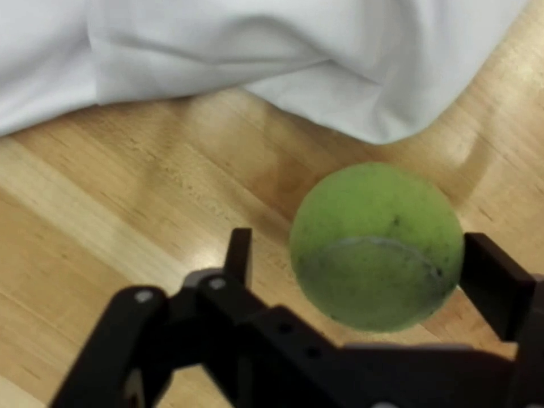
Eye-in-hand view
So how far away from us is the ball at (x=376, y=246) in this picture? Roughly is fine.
Close to 13 centimetres.

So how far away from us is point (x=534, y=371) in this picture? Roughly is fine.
Close to 8 centimetres.

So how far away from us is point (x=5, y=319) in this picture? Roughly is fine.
Close to 24 centimetres.

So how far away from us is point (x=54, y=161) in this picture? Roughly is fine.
Close to 20 centimetres.

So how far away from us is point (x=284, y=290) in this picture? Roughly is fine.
Close to 21 centimetres.

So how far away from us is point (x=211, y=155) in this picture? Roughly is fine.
Close to 19 centimetres.

